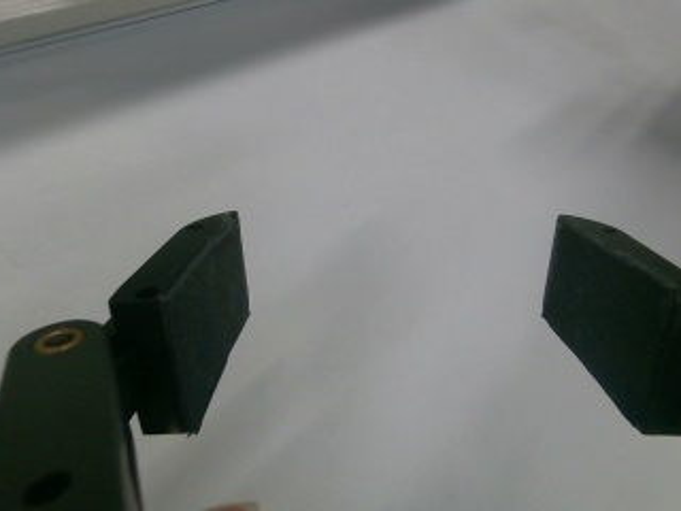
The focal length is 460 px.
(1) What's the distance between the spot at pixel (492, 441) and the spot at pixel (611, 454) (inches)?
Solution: Estimated: 1.9in.
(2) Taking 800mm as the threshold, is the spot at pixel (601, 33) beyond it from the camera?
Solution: no
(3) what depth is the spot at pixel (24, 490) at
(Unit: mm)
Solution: Approximately 48mm.
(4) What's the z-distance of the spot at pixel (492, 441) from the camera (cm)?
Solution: Maybe 15.4cm.
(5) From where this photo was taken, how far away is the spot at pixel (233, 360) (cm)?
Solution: The spot at pixel (233, 360) sits about 14.8cm away.
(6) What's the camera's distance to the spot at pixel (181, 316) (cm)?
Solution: 7.6cm from the camera.
